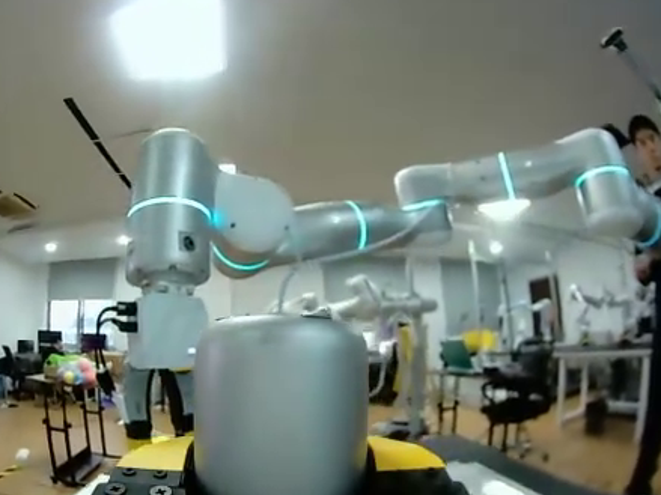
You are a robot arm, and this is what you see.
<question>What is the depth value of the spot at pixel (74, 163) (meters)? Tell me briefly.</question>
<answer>Depth: 2.22m.</answer>
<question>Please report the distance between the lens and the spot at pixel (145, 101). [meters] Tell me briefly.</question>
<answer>Its depth is about 1.86m.</answer>
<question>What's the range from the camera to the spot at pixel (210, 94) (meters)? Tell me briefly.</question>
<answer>1.98m from the camera.</answer>
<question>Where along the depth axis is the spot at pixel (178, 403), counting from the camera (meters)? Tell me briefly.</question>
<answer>It's roughly 0.30m from the lens.</answer>
